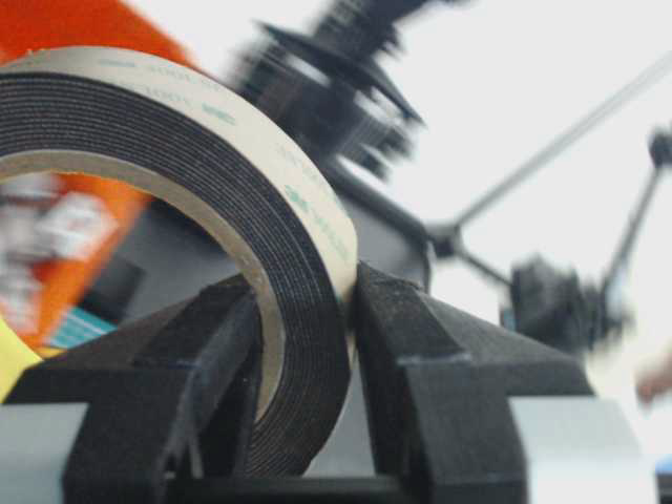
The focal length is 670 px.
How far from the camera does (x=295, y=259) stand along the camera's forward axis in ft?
0.428

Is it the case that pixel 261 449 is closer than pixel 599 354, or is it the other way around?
pixel 261 449

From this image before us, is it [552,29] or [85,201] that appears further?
[552,29]

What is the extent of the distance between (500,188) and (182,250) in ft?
1.389

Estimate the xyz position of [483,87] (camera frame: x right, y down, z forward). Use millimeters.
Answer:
(199, -199, 828)

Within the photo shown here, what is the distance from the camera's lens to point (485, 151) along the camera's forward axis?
89.0 cm

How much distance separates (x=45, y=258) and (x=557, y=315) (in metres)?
0.713

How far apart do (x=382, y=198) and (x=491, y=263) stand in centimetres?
19.9

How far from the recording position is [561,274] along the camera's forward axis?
0.923m

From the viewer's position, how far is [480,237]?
3.504ft

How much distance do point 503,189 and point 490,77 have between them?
0.145 meters

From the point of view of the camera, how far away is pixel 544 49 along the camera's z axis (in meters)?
0.788

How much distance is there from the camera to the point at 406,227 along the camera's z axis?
0.941 meters

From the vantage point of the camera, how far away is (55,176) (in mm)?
315

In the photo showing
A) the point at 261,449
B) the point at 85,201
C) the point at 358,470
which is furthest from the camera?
the point at 358,470

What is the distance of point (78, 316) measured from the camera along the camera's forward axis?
1.923ft

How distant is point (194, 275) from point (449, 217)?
424 mm

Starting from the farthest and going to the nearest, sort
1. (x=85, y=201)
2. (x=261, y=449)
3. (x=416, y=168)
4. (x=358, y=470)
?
(x=416, y=168), (x=358, y=470), (x=85, y=201), (x=261, y=449)

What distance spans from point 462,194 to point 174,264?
1.468ft

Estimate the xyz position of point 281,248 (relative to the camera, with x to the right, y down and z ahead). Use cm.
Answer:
(-0.8, 0.0, 13.0)

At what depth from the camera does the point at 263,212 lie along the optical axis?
0.414ft

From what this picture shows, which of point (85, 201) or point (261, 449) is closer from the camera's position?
point (261, 449)

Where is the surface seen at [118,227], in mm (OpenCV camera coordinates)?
(-104, -10, 338)
